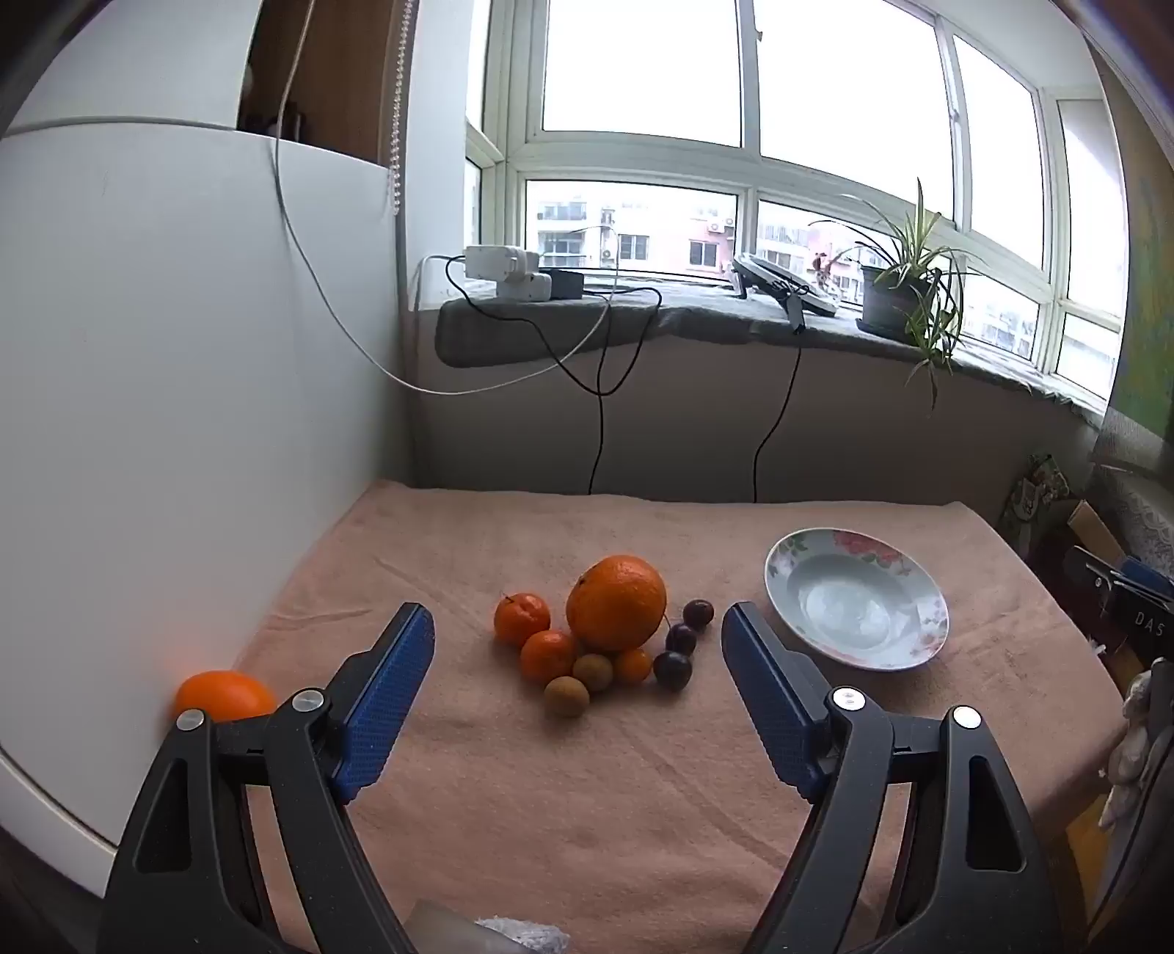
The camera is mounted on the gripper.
- the depth at the windowsill at (695, 312)? Measure in centimeters.
- 53.9 centimeters.
- Quick one: is the orange at (617, 601) under 4 centimeters wide?
- No.
- Report the depth value at the orange at (617, 601). Measure in centimeters.
- 28.7 centimeters.
